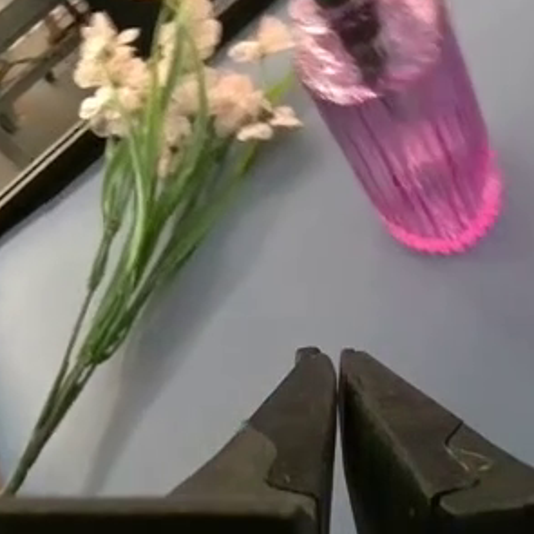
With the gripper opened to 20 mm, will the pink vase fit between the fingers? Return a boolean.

false

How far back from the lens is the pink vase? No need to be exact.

147 mm

